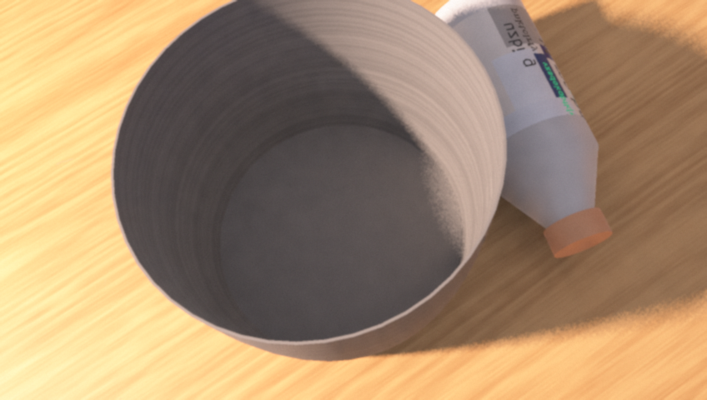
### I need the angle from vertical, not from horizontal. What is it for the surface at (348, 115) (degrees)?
10

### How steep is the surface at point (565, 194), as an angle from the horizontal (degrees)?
29

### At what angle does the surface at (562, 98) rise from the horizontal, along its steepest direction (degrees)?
34

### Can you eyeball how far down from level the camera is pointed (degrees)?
68

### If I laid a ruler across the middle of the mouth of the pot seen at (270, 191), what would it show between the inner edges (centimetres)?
15.3

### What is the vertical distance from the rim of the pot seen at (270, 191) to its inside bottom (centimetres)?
11.5

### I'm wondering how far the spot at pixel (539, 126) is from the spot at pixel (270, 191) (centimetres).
15.2

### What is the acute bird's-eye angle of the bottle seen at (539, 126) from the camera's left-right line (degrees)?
72

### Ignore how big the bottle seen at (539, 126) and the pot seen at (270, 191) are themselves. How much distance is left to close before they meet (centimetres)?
1.3

